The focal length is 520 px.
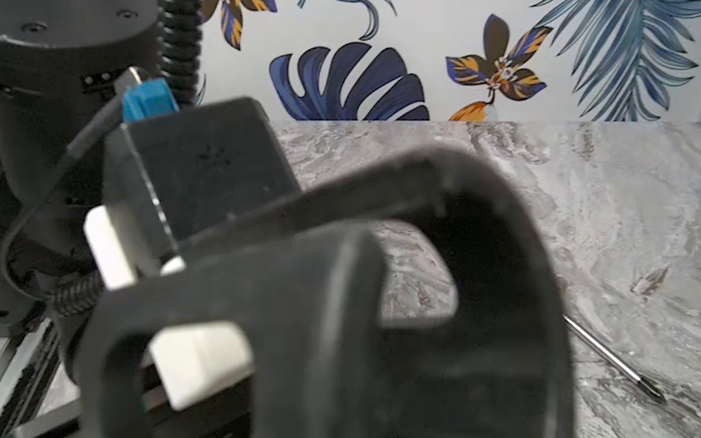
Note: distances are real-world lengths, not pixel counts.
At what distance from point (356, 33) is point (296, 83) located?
96 millimetres

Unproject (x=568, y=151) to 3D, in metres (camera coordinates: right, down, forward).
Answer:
(0.234, -0.068, 0.584)

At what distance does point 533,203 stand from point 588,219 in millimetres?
47

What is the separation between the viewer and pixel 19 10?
0.543 feet

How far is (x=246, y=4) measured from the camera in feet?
2.063

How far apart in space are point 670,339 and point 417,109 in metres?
0.434

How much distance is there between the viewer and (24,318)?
1.047 ft

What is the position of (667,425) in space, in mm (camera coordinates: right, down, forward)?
(177, 109, 302)

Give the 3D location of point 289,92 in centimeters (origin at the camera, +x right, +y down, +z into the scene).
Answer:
(-8.3, -15.4, 68.6)

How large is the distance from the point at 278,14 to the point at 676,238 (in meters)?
0.475

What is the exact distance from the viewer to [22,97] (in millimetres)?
165

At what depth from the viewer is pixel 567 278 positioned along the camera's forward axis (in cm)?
40.6

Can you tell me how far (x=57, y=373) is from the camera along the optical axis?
0.302 metres

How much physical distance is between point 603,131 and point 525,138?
0.336ft

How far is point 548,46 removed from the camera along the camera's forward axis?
0.692m

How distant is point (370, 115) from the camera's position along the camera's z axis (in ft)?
2.342

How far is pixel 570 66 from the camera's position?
70.7cm
